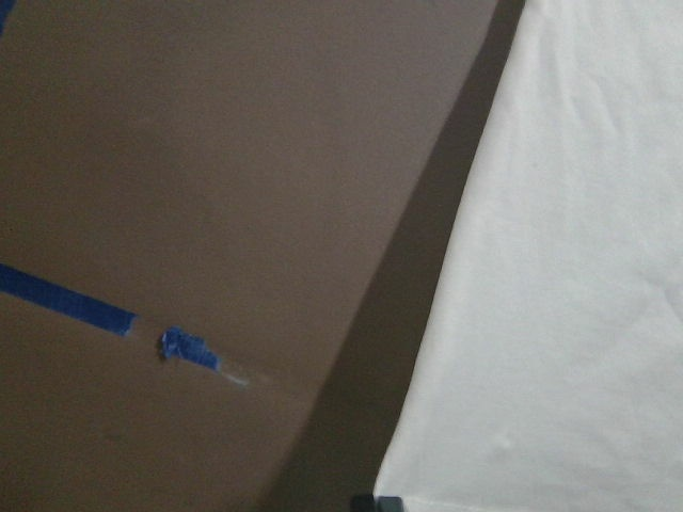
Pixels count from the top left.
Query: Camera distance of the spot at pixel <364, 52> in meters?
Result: 0.203 meters
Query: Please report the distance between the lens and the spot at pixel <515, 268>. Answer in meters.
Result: 0.208 meters
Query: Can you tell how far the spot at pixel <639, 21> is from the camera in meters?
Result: 0.210 meters
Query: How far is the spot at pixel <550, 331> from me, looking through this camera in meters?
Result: 0.209 meters
